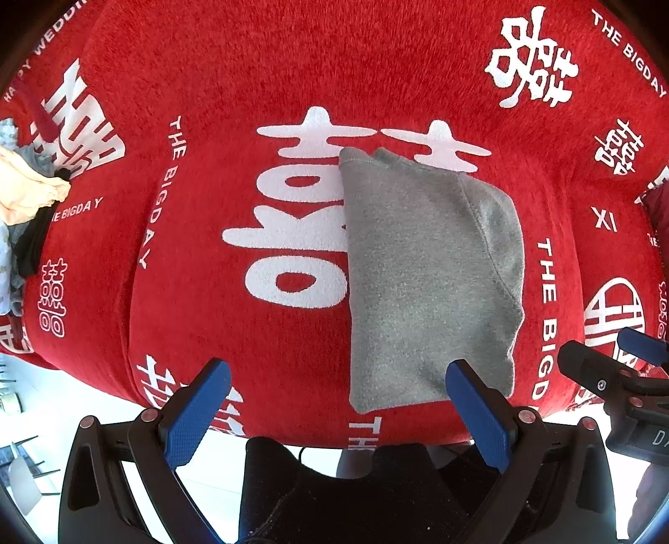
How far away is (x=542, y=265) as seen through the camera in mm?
295

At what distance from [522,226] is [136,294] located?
613 millimetres

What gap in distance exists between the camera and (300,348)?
29.2 cm

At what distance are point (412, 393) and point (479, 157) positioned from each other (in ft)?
1.212

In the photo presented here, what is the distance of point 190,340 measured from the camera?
0.978 ft

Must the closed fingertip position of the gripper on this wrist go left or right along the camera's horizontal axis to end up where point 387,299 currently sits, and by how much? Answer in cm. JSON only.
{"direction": "right", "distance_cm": 5.1}

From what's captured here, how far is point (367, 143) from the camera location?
1.116ft

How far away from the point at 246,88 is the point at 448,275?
1.244 ft

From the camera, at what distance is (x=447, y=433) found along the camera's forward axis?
286 mm

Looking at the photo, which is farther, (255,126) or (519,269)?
(255,126)

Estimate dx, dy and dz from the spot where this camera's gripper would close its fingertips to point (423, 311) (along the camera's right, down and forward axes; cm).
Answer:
(8.9, -0.5, 11.7)

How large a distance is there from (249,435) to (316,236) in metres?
0.288

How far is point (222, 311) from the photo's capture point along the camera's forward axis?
0.301 m

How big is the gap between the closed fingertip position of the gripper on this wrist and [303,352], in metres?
0.171

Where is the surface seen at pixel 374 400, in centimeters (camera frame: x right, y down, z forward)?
(3.8, 11.6, 23.1)

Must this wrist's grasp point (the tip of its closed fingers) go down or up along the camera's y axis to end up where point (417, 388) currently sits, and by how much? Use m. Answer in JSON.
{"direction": "down", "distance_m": 0.076}

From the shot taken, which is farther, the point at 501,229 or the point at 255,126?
the point at 255,126

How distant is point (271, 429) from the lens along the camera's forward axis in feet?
0.962

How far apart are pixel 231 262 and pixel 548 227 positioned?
19.18 inches

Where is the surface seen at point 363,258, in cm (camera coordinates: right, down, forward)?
(3.0, -2.4, 26.5)

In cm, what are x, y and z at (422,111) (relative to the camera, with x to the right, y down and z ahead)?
(13.7, -26.7, 32.1)

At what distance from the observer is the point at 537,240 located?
30.4 cm

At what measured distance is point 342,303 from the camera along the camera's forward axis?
296 millimetres

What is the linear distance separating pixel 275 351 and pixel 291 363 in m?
0.024
